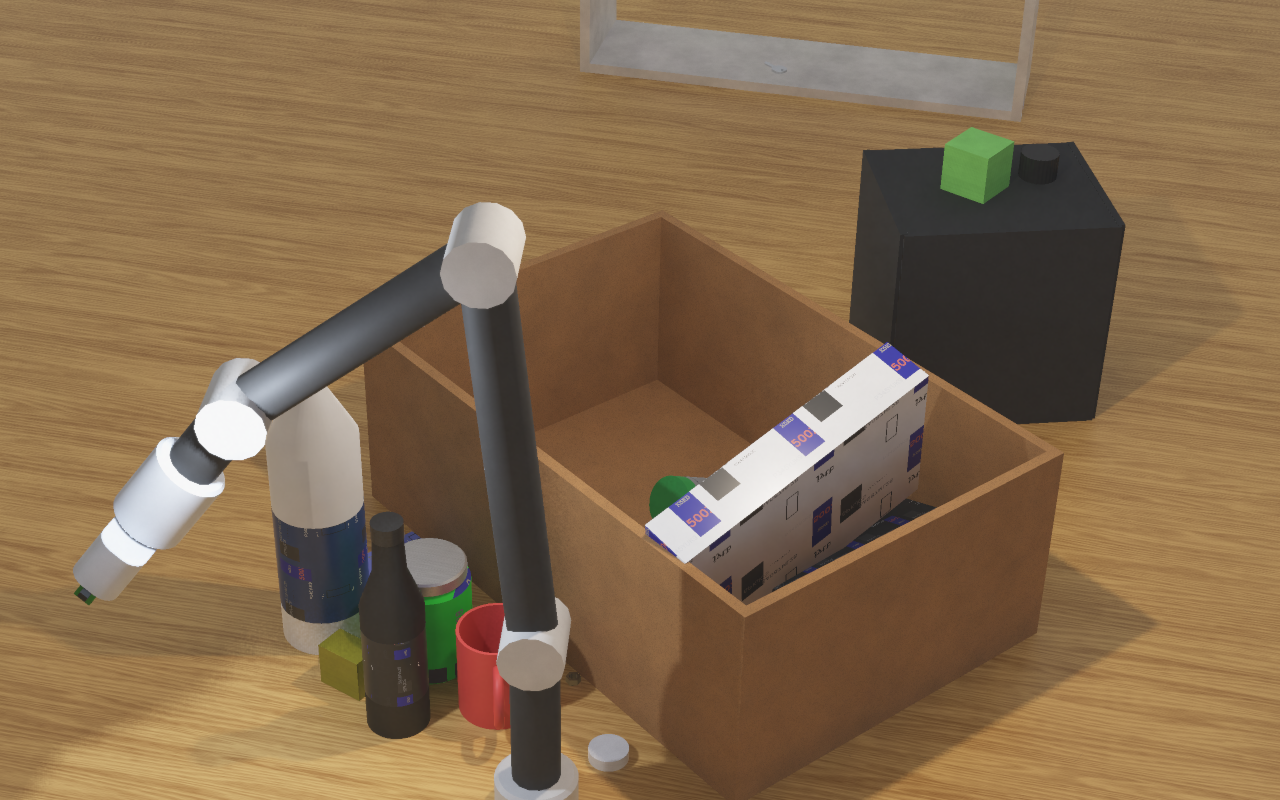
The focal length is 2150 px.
The image puts the box seen at (805, 481) at a depth of six feet.
Weighing the cube seen at (977, 165) against the bottle seen at (393, 637) for camera distance, the nearer is the bottle.
